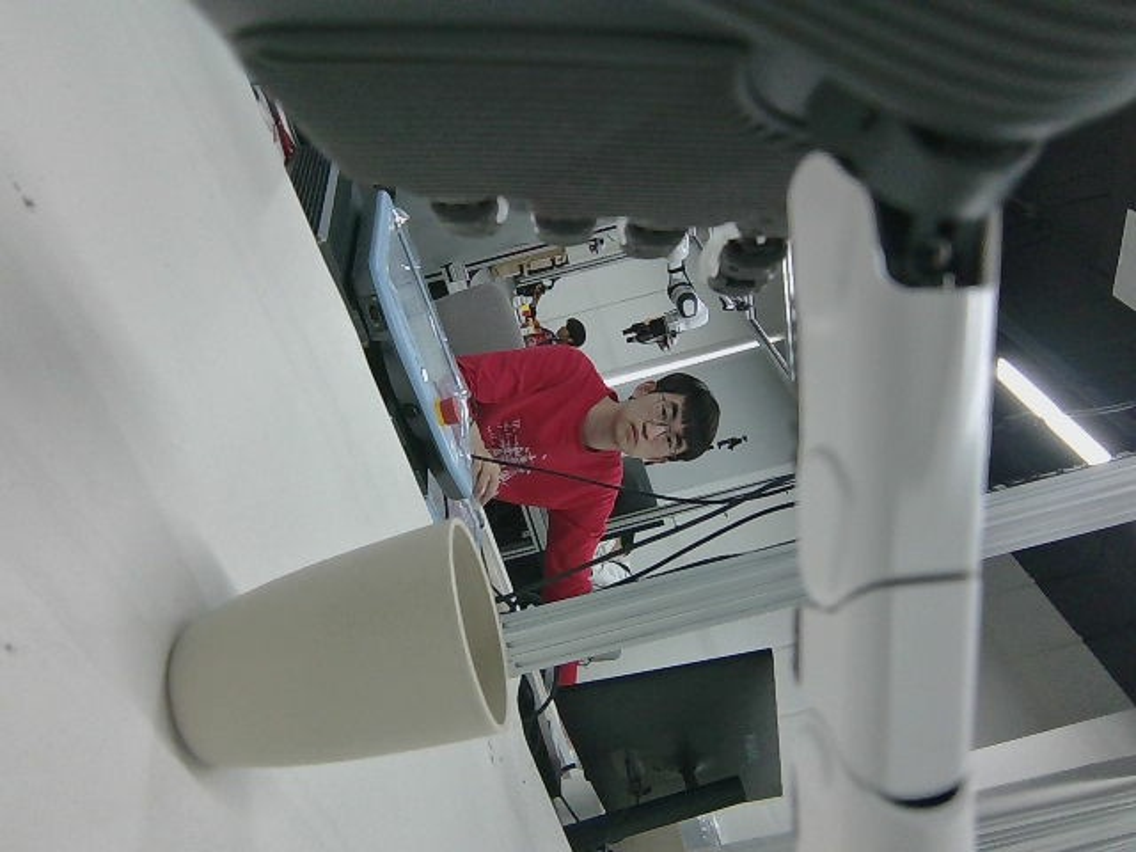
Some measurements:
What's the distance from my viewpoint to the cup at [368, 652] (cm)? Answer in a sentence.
The cup at [368, 652] sits about 22.8 centimetres away.
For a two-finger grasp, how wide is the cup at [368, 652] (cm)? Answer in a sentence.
I'd say 5.7 centimetres.
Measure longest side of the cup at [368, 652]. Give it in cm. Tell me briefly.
Looks like 10.3 centimetres.
